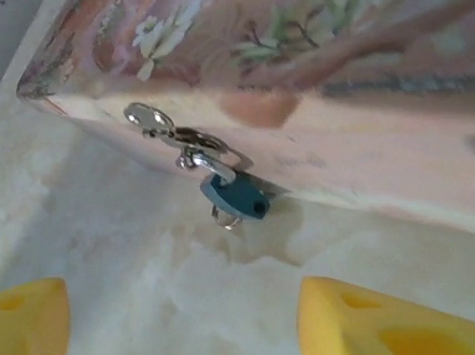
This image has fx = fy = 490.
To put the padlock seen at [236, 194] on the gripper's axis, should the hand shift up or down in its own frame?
Down.
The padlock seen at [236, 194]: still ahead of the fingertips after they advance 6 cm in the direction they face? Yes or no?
yes
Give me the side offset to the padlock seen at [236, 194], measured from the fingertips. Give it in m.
0.022 m right.
